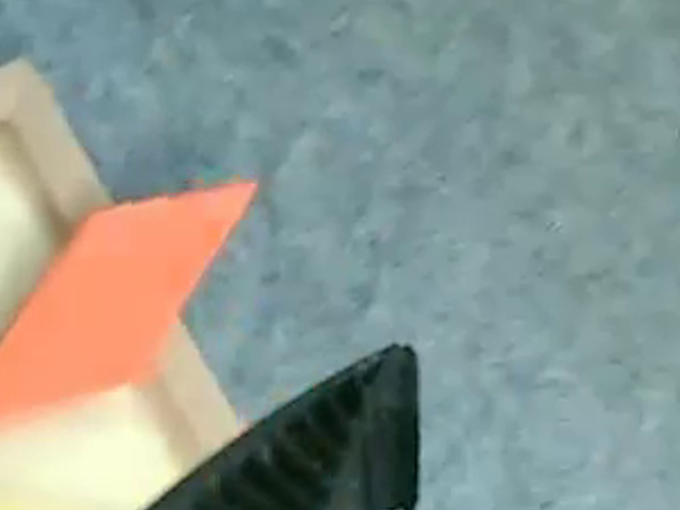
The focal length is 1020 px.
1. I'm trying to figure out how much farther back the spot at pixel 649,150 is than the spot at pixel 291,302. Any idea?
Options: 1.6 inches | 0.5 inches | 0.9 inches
1.6 inches
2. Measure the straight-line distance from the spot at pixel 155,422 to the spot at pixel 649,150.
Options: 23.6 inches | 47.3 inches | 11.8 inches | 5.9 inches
5.9 inches
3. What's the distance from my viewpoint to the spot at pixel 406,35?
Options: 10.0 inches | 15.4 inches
10.0 inches
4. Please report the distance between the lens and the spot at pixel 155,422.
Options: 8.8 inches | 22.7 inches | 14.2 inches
8.8 inches
